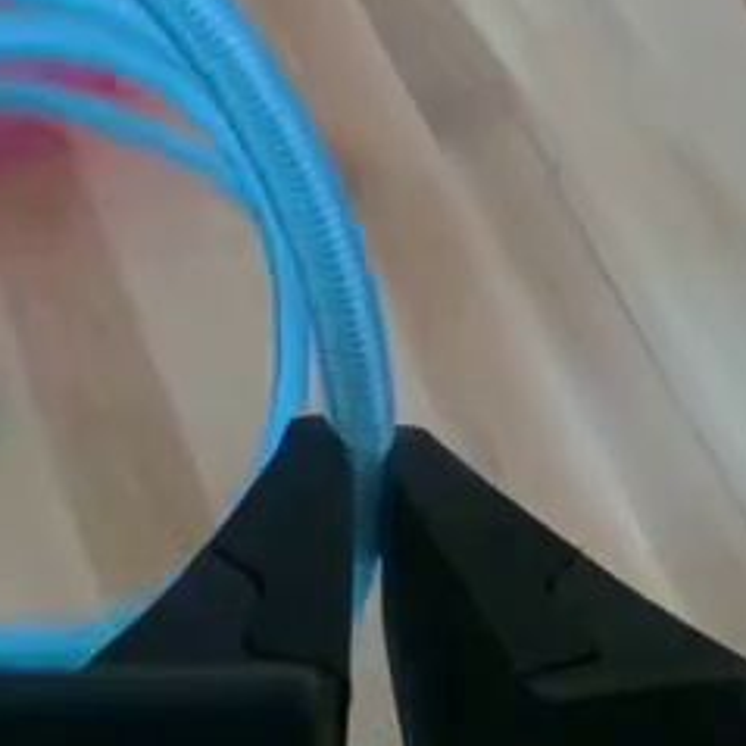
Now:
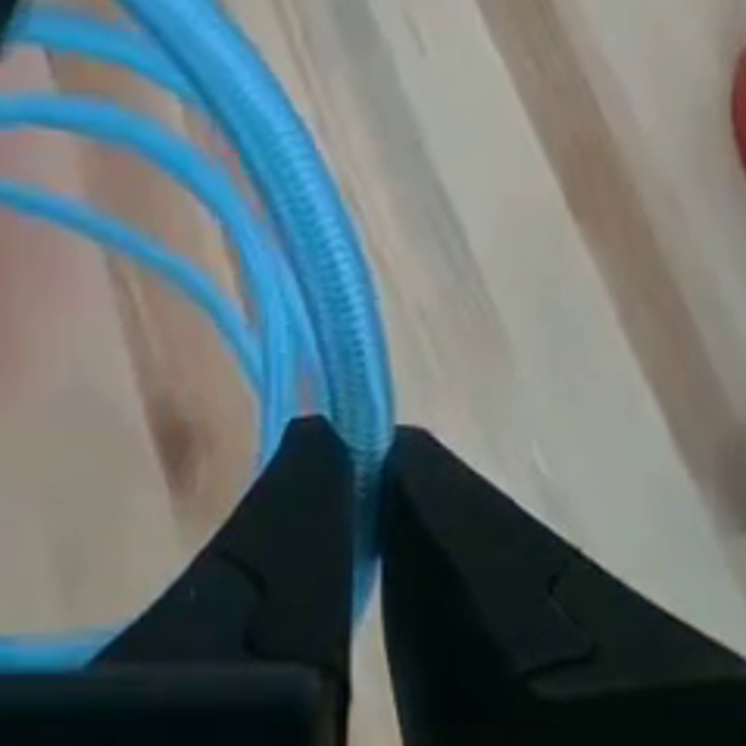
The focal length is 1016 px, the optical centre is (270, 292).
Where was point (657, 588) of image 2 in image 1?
out of view
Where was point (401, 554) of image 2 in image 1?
on the gripper
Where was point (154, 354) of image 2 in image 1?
[313, 109]
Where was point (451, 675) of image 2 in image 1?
on the gripper
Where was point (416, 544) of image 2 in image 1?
on the gripper
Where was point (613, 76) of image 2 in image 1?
out of view
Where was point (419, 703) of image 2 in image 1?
on the gripper
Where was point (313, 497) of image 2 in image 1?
on the gripper
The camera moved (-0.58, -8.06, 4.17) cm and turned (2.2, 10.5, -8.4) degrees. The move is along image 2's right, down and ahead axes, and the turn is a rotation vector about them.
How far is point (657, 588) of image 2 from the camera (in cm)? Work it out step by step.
Same point in image 1: out of view, so can't triangulate
Depth ≈ 34.0 cm
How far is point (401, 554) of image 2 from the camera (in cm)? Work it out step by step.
Same point in image 1: it moves with the camera, so can't triangulate
Depth ≈ 8.3 cm
